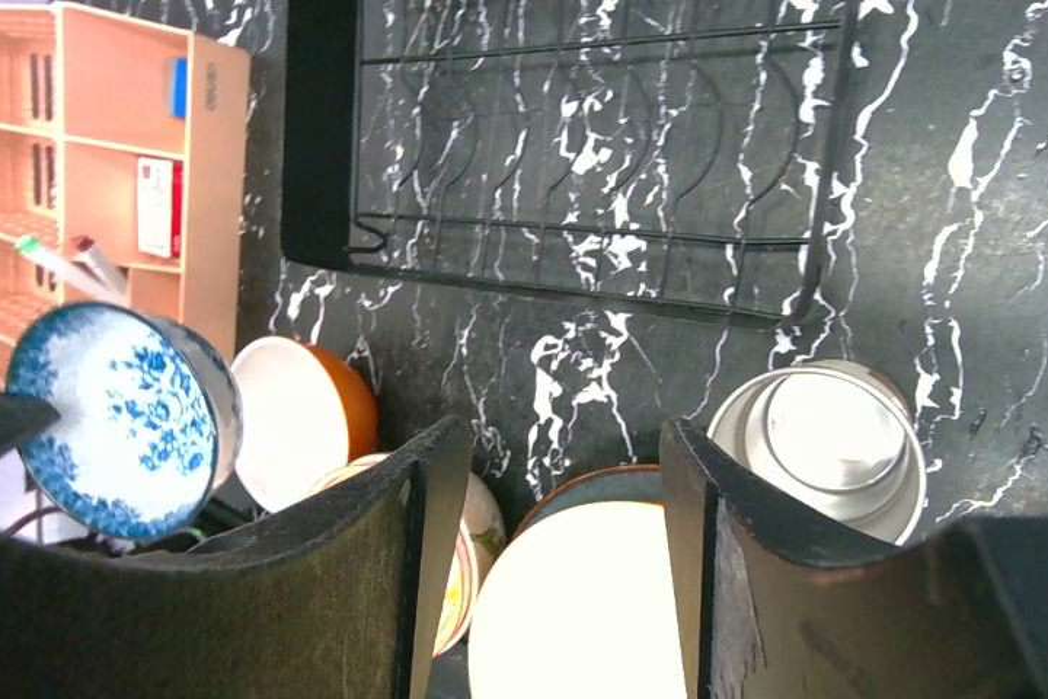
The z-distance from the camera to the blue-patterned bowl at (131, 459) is 33.2 cm.
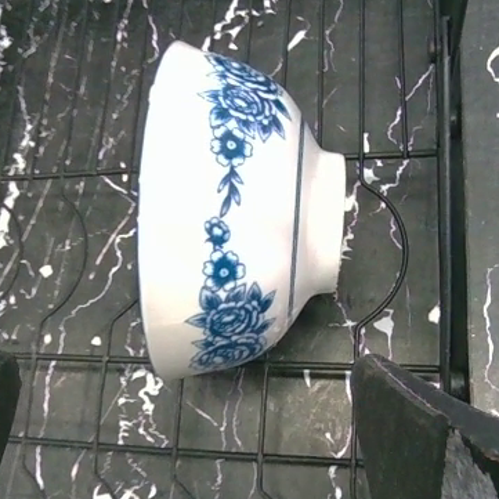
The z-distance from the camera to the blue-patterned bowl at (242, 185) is 16.5 cm.
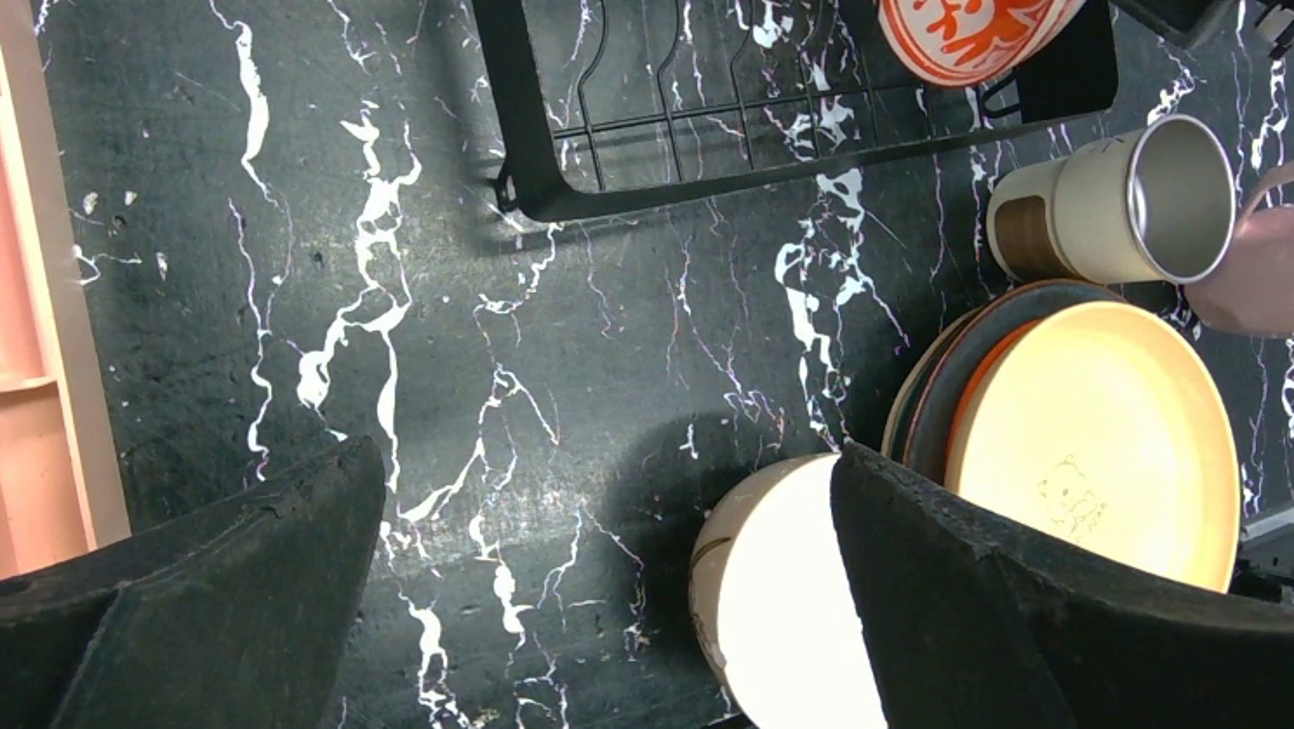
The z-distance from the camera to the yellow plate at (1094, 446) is 38.2 cm.
